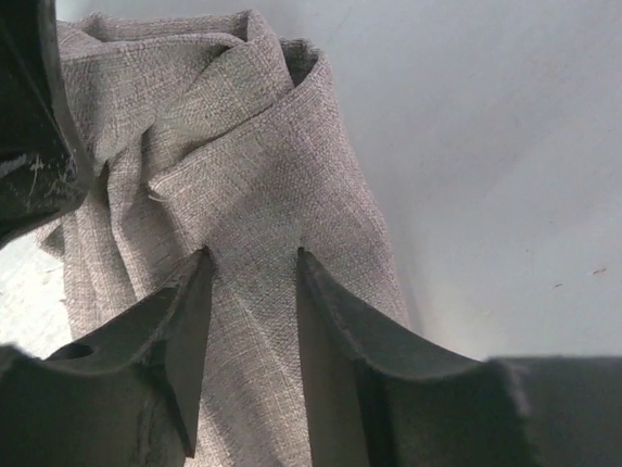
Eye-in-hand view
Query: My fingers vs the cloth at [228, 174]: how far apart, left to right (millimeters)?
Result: 7mm to the left
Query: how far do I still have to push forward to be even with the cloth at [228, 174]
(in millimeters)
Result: ~12mm
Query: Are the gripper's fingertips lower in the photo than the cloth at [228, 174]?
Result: yes
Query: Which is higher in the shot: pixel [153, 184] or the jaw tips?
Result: pixel [153, 184]
